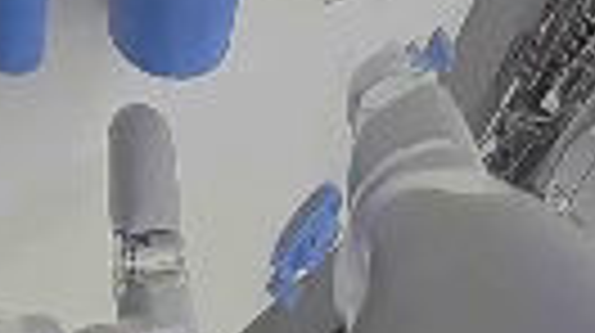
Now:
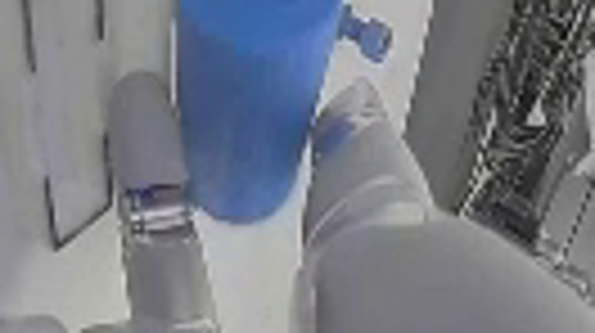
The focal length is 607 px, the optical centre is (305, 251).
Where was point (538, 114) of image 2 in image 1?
[552, 100]
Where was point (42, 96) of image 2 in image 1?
out of view
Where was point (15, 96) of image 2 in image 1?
out of view
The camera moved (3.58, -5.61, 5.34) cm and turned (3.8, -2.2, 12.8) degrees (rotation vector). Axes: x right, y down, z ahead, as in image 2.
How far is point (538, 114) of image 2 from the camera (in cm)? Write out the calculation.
Same point in image 1: (552, 100)
Lens distortion: too large to triangulate
Estimated depth ≈ 79.3 cm
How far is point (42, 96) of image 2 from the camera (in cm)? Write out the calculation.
Same point in image 1: out of view, so can't triangulate
Estimated depth ≈ 12.2 cm
